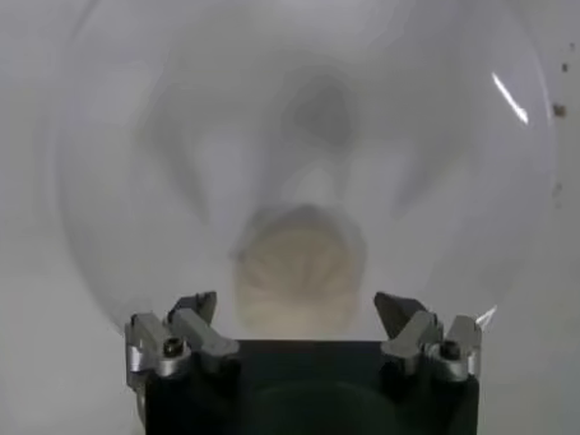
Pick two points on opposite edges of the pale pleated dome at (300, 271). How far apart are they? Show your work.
Real span: about 9.1 cm
Endpoints: (235, 271), (363, 271)
Apparent span = 363 - 235 = 128 px
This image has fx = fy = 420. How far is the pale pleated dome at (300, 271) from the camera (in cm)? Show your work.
Distance from the camera = focal length * real span / apparent span = 420 * 9.1 / 128 = 29.9 cm
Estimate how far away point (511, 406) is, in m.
0.325
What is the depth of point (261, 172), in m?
0.281
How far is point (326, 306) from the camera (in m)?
0.276
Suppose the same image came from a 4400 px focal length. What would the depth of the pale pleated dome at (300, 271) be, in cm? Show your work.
Distance from the camera = focal length * real span / apparent span = 4400 * 9.1 / 128 = 312.8 cm
